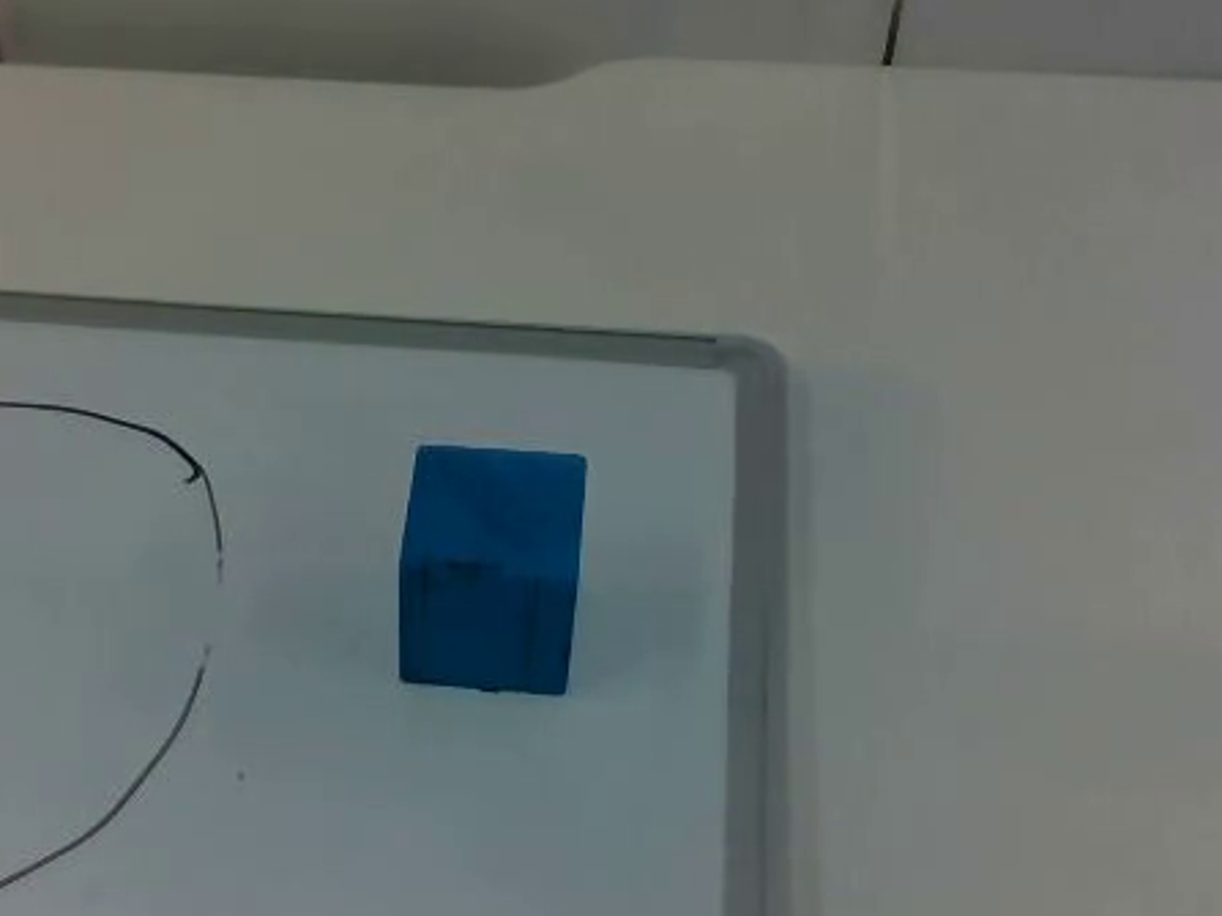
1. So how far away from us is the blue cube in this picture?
45.6 centimetres
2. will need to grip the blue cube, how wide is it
4.8 centimetres
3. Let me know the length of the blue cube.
6.8 centimetres
